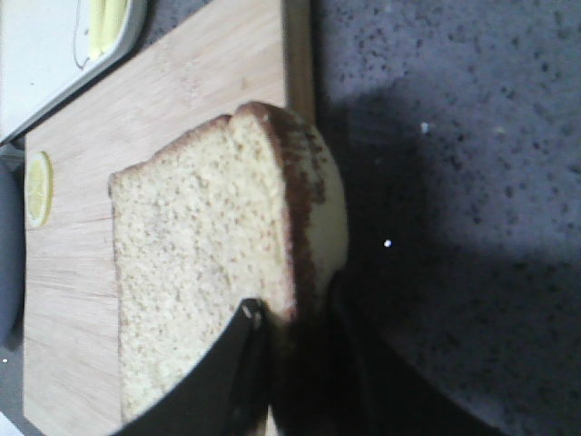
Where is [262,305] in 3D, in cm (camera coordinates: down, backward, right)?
(2.3, -10.7, -0.6)

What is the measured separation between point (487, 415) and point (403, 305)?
37 millimetres

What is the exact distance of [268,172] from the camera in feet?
0.339

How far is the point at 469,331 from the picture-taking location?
0.129m

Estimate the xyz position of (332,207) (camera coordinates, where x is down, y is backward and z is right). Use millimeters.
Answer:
(0, -104, 10)

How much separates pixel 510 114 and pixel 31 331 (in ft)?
1.239

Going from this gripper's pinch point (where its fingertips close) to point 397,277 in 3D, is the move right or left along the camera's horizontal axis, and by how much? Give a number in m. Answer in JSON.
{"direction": "right", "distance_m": 0.033}

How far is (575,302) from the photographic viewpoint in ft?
0.363

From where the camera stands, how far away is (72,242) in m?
0.307

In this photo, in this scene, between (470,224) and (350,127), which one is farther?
(350,127)

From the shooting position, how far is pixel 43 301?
34.4 centimetres

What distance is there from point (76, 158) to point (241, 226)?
0.237 metres

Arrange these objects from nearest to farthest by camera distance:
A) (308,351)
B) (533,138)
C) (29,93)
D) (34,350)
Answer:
(308,351) → (533,138) → (34,350) → (29,93)

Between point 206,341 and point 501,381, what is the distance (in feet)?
0.273

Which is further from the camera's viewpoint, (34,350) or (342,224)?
(34,350)

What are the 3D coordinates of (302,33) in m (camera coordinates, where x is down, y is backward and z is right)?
(-0.066, -0.169, 0.006)

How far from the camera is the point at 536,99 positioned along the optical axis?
0.393 feet

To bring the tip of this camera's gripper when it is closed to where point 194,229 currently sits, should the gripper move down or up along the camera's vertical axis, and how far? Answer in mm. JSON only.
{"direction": "up", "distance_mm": 25}

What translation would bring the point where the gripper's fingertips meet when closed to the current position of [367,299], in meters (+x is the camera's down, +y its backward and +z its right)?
(0.000, -0.037, 0.024)

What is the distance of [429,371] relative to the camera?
5.37 inches

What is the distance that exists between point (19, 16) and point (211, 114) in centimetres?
41.8

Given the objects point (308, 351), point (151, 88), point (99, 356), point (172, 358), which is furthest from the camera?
point (99, 356)

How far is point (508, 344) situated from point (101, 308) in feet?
0.741

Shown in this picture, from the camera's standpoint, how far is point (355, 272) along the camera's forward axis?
15.8cm

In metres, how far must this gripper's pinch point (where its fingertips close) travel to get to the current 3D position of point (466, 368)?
0.052

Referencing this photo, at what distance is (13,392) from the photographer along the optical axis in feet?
1.458

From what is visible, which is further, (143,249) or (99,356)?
(99,356)
